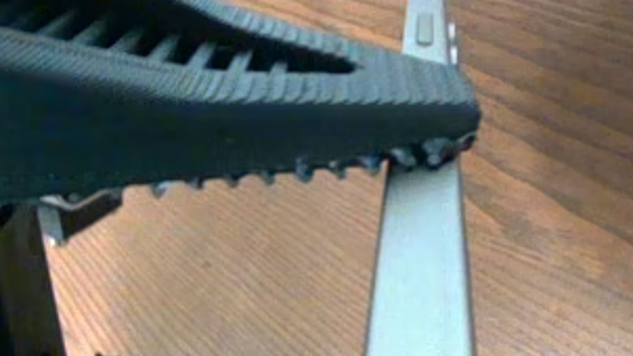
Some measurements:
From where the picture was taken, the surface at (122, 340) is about forty-two centimetres away.
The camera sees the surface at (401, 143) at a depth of eight centimetres.
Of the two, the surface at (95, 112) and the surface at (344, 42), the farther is the surface at (344, 42).
